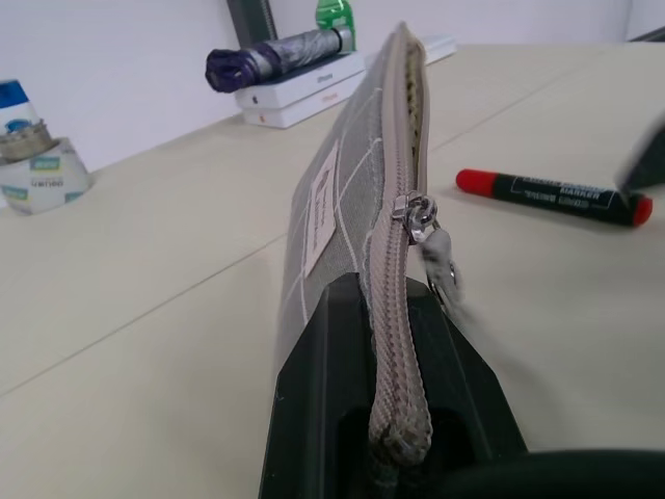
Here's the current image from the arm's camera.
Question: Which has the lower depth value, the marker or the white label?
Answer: the white label

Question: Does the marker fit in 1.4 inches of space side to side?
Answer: yep

